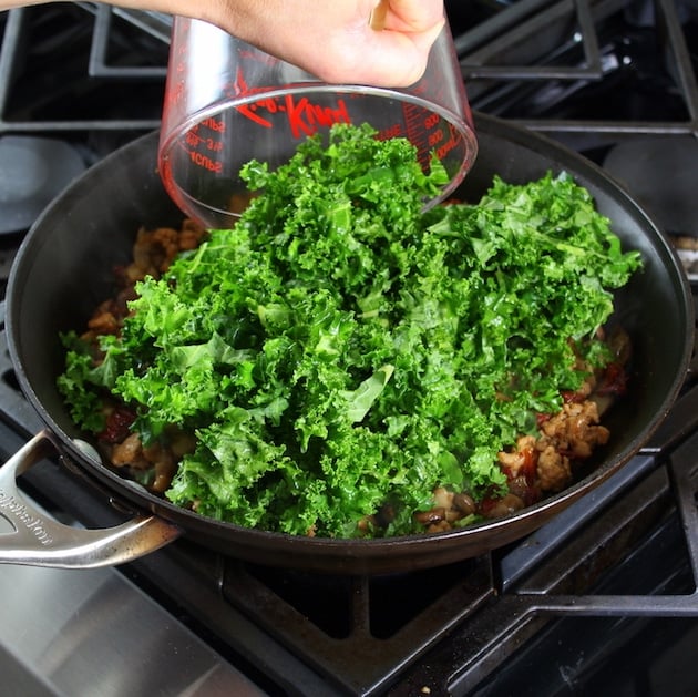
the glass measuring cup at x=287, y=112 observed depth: 60.5 cm.
